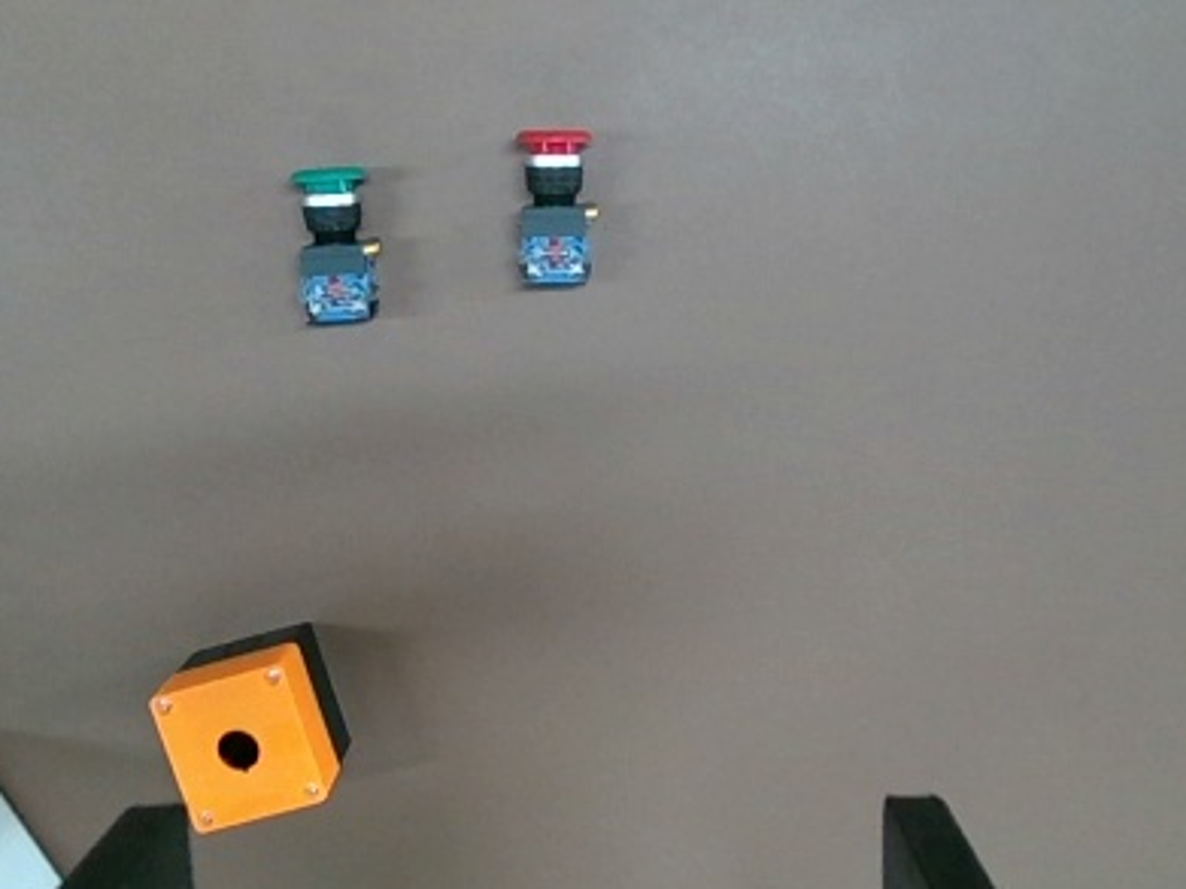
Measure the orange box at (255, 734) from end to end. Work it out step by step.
Physical span ~ 8.5 cm
Edge pixels: (167, 764), (331, 709)
Span in pixels = sqrt((331 - 167)**2 + (764 - 709)**2) = 173 px
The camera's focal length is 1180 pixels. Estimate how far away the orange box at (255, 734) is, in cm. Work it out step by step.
Distance = focal length * physical span / span in pixels = 1180 * 8.5 / 173 = 58.0 cm
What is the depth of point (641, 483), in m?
0.639
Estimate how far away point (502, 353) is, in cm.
62.7
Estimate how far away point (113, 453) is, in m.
0.635
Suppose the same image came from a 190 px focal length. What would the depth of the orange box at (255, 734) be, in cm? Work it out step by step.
Distance = focal length * physical span / span in pixels = 190 * 8.5 / 173 = 9.3 cm
